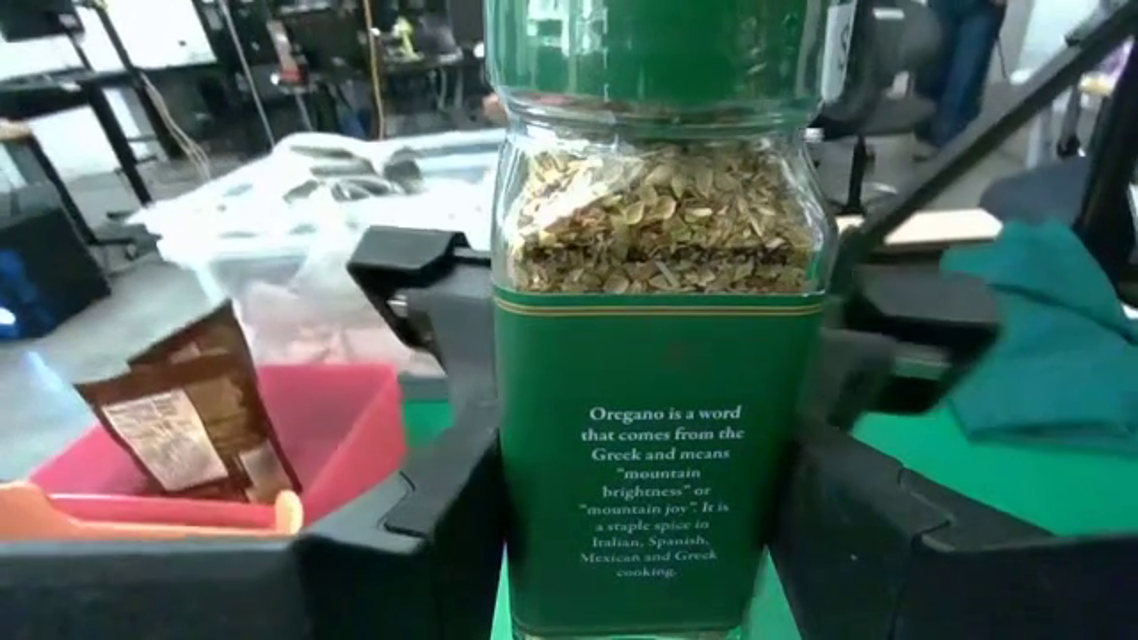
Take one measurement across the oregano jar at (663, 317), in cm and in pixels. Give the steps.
Actual size ≈ 4.2 cm
Endpoints: (494, 322), (820, 314)
Size in pixels = √((820 - 494)² + (322 - 314)²) = 326 px
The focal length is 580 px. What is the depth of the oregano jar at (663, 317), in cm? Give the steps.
Distance = focal length · actual size / size in pixels = 580 · 4.2 / 326 = 7.5 cm
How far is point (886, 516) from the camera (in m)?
0.062
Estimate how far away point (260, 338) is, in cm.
46.9
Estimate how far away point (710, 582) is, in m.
0.091
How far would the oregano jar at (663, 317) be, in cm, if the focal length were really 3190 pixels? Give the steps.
Distance = focal length · actual size / size in pixels = 3190 · 4.2 / 326 = 41.1 cm
